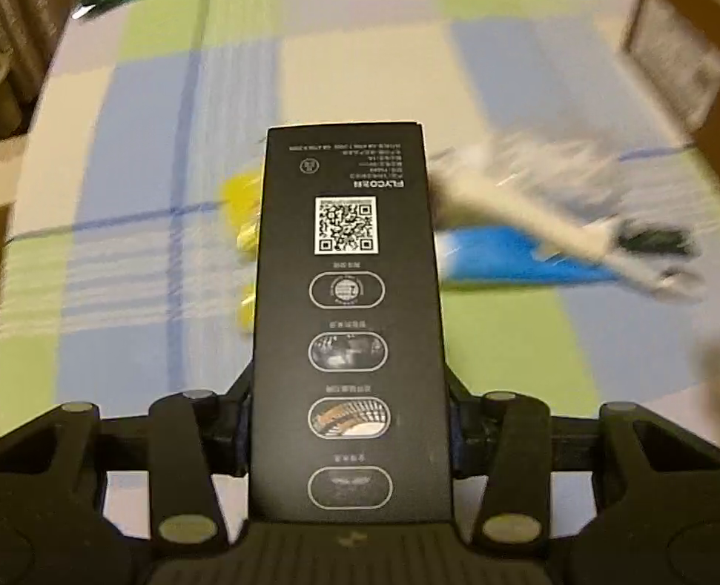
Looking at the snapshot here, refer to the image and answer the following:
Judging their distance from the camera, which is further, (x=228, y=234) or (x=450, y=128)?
(x=450, y=128)

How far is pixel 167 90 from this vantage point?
1.280 ft

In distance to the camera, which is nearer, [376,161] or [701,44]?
[376,161]

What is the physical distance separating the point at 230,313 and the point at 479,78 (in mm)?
258

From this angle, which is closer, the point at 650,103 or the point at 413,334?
the point at 413,334

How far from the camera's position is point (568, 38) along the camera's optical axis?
42.7 centimetres

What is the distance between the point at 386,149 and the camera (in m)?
0.14

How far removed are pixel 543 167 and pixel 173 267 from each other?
0.762 ft

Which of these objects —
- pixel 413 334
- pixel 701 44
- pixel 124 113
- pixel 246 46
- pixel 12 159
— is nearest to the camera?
pixel 413 334

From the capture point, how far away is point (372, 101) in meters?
0.38

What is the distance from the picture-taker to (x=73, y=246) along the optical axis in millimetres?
320

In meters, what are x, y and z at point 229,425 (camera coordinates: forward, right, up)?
(0.107, -0.026, -0.027)

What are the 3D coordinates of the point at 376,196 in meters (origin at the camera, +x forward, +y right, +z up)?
(0.134, 0.004, 0.024)

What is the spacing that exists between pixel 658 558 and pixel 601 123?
0.39 meters

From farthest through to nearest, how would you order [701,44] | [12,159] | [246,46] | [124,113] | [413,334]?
[12,159] → [246,46] → [124,113] → [701,44] → [413,334]

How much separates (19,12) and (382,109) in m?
1.41

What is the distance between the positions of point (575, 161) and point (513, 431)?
27.9cm

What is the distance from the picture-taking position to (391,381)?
116 millimetres

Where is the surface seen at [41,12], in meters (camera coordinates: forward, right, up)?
(1.215, -0.896, 0.763)

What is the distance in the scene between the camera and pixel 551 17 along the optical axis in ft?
1.45

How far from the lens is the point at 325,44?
0.41m

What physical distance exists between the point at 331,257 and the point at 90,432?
6.7 centimetres

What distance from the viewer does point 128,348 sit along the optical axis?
288 mm
